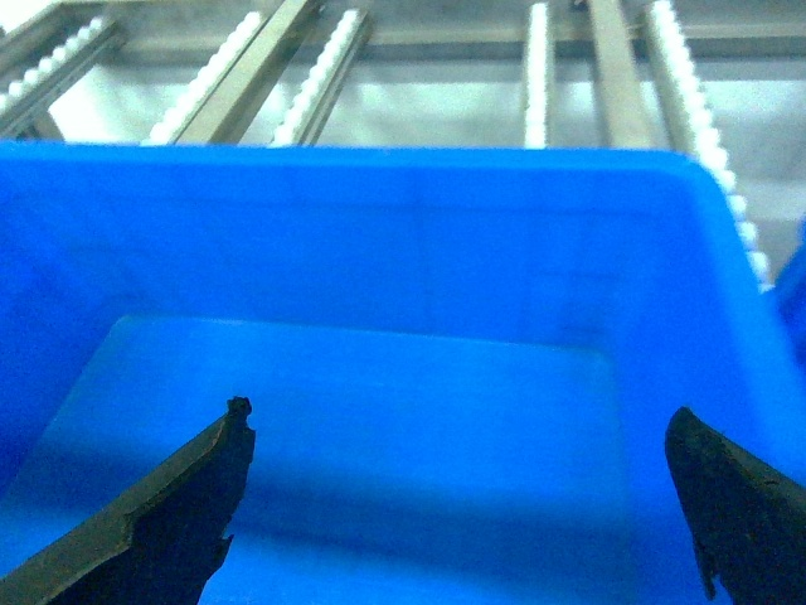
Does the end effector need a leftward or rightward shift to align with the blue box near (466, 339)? right
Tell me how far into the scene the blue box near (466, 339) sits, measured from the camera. 36.5 cm
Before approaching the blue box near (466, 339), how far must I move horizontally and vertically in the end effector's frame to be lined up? right by 2.5 cm; down by 12.7 cm
